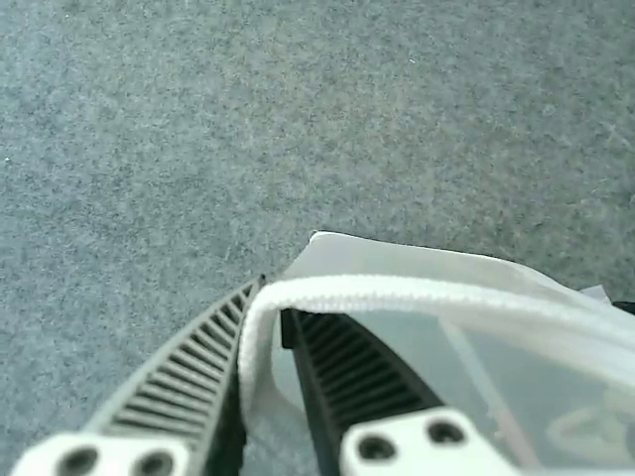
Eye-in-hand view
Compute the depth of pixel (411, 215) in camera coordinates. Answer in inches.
11.2

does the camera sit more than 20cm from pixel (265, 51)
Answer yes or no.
yes

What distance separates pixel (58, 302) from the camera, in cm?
27.3

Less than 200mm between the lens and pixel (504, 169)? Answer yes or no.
no

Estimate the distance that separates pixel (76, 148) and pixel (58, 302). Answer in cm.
10.1

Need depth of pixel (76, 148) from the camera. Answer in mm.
295

